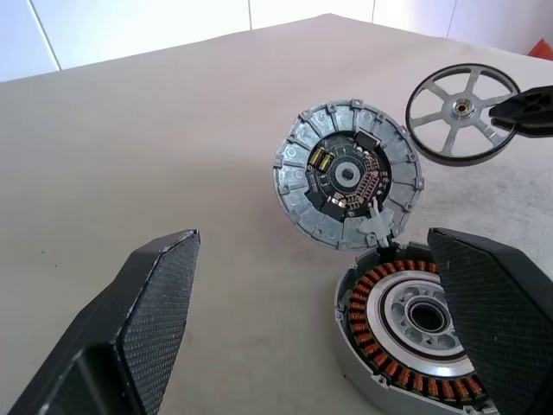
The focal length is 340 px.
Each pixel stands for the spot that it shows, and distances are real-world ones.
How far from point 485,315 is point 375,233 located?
0.12 m

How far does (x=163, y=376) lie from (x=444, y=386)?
0.410 feet

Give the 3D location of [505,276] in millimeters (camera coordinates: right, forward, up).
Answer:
(46, 69, -13)

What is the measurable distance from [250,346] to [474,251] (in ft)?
0.43

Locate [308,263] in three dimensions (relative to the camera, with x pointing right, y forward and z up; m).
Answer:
(0.020, 0.218, -0.034)

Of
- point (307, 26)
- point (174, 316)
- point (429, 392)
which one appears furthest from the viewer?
point (307, 26)

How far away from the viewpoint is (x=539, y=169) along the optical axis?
29.2 cm

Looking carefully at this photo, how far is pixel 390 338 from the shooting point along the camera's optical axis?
16.3cm

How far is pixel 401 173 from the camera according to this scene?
198mm

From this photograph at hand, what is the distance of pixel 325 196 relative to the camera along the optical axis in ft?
0.68

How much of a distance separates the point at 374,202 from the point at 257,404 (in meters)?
0.12

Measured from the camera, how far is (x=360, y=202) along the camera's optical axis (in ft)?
0.67

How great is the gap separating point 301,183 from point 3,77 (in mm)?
595

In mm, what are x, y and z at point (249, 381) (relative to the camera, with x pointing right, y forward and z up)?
(-14, 163, -82)

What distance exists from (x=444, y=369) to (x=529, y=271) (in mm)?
102

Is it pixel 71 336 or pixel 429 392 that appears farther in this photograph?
pixel 429 392

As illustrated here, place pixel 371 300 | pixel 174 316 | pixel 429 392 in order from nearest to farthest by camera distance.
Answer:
pixel 174 316 < pixel 429 392 < pixel 371 300

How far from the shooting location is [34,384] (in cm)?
5.4

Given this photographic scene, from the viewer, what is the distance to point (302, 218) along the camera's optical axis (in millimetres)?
203

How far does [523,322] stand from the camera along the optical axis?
0.06m

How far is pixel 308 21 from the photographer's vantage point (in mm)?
795

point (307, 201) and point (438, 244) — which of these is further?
point (307, 201)

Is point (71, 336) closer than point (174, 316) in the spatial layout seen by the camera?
Yes
